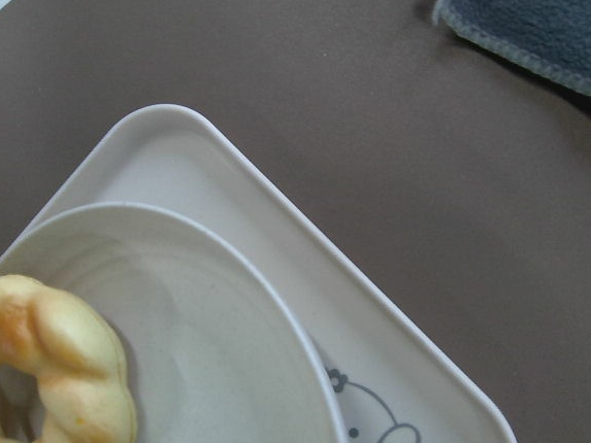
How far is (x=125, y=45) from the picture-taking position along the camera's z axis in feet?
0.774

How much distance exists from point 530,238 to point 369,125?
77mm

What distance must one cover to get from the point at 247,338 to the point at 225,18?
0.146m

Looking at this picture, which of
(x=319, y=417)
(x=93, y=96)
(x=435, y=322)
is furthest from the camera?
(x=93, y=96)

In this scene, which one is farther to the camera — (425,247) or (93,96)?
(93,96)

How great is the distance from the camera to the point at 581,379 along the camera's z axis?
6.63 inches

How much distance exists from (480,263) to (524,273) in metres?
0.016

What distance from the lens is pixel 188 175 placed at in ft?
0.713

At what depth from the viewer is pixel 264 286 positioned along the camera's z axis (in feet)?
0.580

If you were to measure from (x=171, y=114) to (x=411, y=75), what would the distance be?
0.107 meters

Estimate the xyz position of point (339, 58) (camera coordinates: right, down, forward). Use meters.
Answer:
(0.019, -0.071, 0.206)

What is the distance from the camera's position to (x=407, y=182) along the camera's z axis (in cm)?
19.3

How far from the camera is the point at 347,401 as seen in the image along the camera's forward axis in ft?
0.616

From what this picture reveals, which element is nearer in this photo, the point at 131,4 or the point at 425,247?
the point at 425,247

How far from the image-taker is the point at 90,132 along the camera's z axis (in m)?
0.236

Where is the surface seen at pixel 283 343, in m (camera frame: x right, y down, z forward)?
(-0.004, 0.044, 0.172)

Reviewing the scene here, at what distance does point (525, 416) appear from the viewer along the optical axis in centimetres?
17.2

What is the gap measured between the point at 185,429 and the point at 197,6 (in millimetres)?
189

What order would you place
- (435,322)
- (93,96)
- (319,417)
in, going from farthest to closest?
(93,96) → (435,322) → (319,417)

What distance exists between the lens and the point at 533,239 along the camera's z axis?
0.584 ft

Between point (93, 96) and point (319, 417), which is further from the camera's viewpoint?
point (93, 96)

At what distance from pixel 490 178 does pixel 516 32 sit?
5.7cm

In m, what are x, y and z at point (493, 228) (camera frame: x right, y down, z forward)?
(0.076, 0.003, 0.182)
